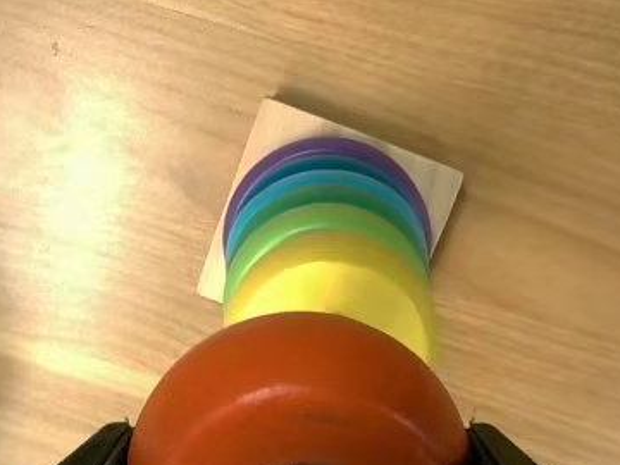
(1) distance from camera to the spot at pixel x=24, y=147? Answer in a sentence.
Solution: The camera is 0.279 meters from the spot at pixel x=24, y=147.
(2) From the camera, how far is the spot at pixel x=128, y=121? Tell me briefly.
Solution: 0.276 meters, roughly.
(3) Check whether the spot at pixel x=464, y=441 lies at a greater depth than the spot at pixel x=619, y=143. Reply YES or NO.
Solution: NO
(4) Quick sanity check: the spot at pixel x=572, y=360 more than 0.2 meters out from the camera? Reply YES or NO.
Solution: YES
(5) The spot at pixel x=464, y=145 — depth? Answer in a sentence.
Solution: The spot at pixel x=464, y=145 sits about 0.275 meters away.
